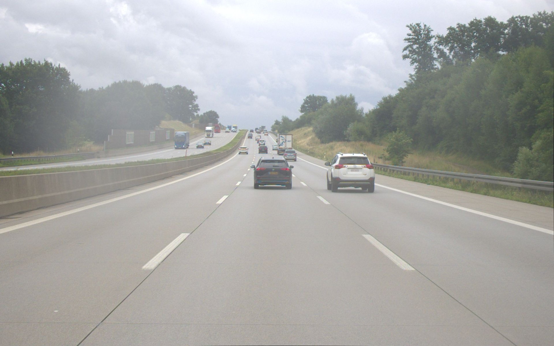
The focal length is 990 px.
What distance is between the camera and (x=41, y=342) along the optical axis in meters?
8.04

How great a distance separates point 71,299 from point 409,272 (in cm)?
477

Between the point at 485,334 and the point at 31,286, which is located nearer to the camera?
the point at 485,334

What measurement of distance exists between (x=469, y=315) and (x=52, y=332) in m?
3.99

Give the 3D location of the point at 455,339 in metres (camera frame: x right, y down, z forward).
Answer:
(1.53, 1.43, 8.39)

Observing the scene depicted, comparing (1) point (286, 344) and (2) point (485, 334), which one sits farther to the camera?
(2) point (485, 334)

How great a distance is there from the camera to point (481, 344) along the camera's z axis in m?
8.19

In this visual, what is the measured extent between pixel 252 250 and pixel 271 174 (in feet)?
86.9

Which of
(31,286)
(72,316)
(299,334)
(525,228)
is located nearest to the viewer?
(299,334)

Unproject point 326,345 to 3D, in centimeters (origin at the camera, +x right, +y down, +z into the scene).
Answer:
(42, 144, 812)

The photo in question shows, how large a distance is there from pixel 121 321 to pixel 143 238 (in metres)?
8.97

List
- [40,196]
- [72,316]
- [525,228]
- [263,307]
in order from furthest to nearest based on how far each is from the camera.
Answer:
[40,196]
[525,228]
[263,307]
[72,316]

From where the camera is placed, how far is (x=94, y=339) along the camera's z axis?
27.3ft

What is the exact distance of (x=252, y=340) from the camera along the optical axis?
8.21m

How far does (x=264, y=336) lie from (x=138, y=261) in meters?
6.20

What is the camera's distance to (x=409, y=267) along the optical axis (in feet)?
45.1

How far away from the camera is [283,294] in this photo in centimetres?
1092

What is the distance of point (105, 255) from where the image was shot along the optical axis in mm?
15066

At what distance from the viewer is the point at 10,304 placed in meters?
10.0

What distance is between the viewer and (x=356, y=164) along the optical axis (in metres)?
39.6

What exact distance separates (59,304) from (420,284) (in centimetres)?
437

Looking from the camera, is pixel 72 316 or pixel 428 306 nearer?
pixel 72 316

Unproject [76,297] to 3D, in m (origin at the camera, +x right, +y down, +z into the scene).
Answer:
(-2.14, 1.37, 10.61)
